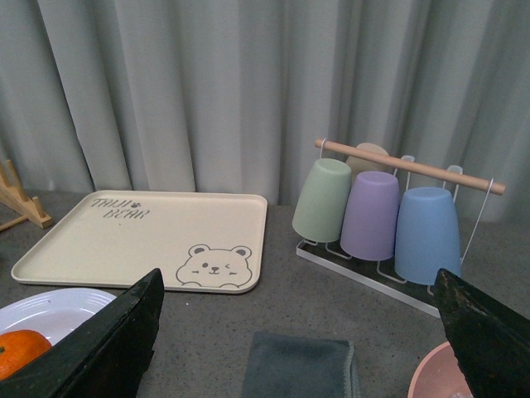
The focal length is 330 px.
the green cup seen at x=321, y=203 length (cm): 12.1
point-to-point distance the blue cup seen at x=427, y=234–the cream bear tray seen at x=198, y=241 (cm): 36.0
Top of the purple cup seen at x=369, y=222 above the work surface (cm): 16.2
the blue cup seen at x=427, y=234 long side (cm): 11.8
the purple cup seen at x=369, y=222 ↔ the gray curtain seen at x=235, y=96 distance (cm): 32.3
